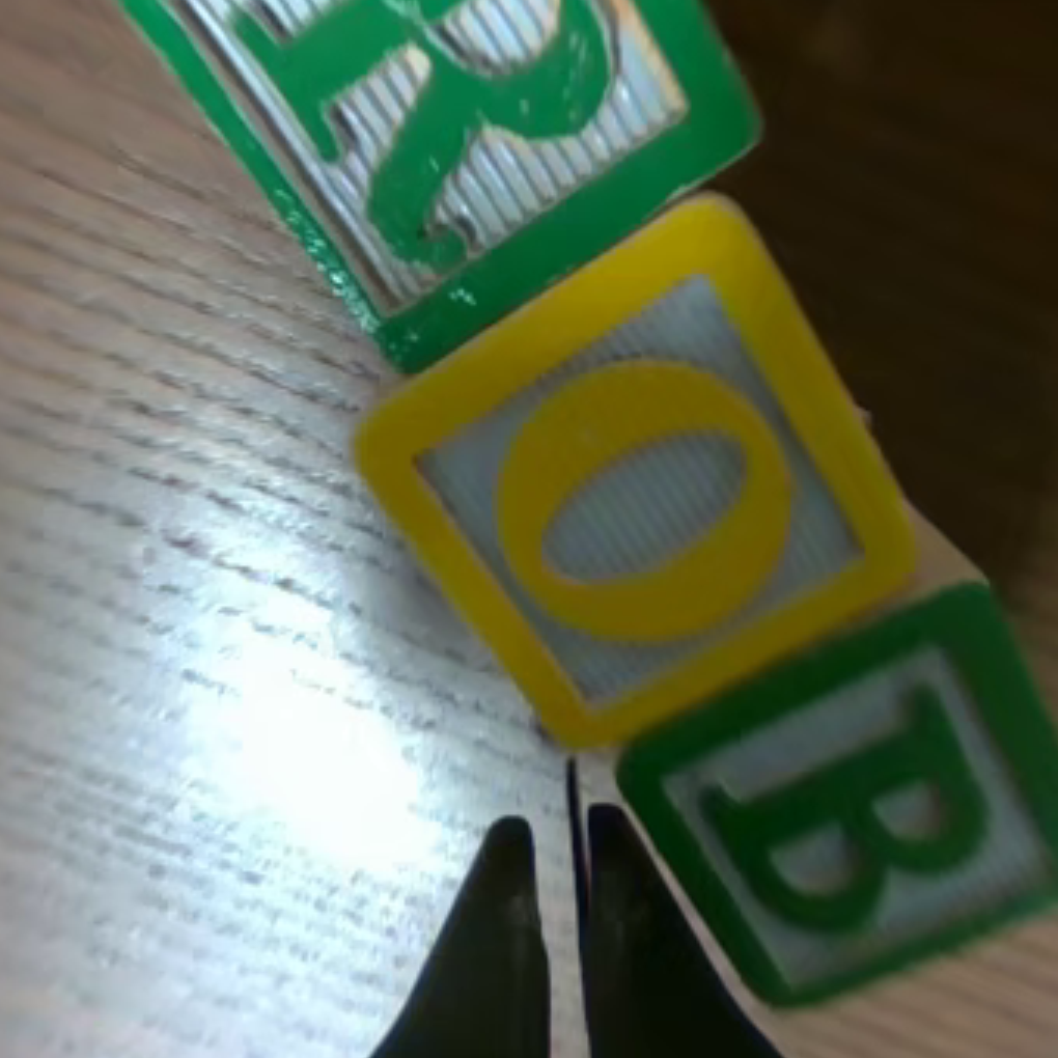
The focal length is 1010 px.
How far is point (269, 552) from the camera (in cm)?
10.2
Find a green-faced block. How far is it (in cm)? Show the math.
Position in the image: (863, 810)
Opposite edges: (687, 892), (1049, 725)
Size in the image = sqrt((1049 - 687)^2 + (892 - 725)^2) = 399 px
True size ≈ 2.9 cm
Depth = focal length * true size / size in the image = 1010 * 2.9 / 399 = 7.3 cm
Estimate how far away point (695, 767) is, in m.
0.074
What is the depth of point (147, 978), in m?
0.121
